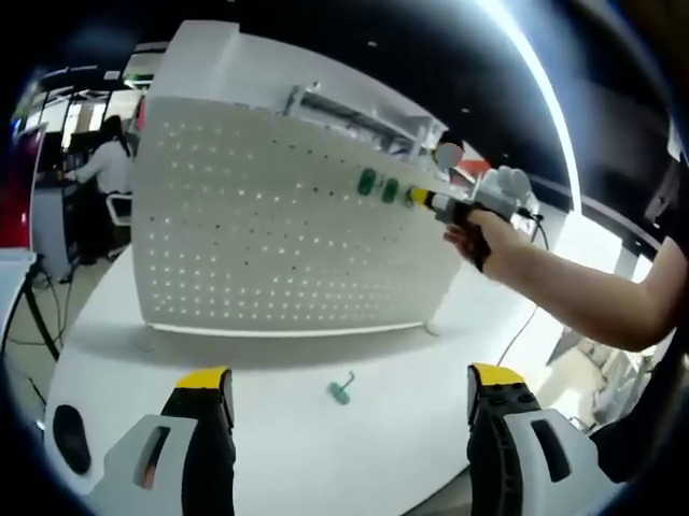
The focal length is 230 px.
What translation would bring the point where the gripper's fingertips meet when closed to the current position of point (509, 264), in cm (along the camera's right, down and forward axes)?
(19.7, -4.8, 10.2)

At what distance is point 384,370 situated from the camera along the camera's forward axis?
42.2 centimetres

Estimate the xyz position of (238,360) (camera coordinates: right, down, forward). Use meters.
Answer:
(-0.183, 0.164, 0.328)

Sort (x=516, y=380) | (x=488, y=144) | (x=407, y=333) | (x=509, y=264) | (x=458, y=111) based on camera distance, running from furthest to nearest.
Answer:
(x=488, y=144), (x=458, y=111), (x=407, y=333), (x=509, y=264), (x=516, y=380)

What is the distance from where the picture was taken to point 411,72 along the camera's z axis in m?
2.076

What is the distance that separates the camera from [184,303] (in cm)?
30.3

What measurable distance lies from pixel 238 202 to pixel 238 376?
0.263 m

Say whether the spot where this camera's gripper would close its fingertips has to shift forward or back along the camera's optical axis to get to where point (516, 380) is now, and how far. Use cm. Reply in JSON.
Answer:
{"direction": "back", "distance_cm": 4.9}

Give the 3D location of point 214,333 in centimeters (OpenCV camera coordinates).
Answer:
(-24.1, 12.8, 35.2)

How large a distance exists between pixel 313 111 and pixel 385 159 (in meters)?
2.527

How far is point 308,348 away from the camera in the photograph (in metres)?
0.416

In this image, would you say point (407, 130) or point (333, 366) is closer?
point (333, 366)

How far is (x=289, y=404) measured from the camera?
0.289 metres

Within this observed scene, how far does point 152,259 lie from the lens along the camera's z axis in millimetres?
248

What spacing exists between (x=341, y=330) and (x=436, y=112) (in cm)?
370.7

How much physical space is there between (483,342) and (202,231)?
812mm

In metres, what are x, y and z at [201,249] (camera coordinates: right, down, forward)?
(-0.211, -0.019, 0.283)

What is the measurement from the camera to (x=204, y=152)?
225 mm

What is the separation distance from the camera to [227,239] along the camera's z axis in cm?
29.5

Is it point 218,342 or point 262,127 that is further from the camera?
point 218,342

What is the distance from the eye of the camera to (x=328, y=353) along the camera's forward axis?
42.4 cm

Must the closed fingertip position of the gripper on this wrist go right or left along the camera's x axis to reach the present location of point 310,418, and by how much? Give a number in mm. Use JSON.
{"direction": "left", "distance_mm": 52}

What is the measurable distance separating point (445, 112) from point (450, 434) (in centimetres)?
383.3

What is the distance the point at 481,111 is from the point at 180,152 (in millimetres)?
3634

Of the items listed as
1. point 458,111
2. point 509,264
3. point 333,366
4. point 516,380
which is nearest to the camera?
point 516,380

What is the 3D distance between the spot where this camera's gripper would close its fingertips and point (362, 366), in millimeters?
332
